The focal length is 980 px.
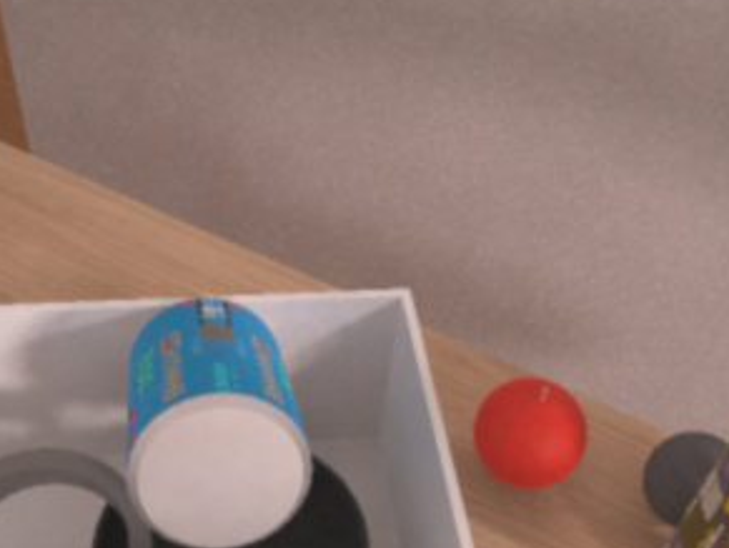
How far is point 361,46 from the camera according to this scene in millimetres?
983

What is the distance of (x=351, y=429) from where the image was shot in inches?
22.30

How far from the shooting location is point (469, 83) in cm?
94.9

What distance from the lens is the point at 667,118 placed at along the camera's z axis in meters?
0.873

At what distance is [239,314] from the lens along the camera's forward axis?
46.5 centimetres

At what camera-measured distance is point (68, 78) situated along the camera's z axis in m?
1.213

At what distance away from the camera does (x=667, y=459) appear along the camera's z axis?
526mm
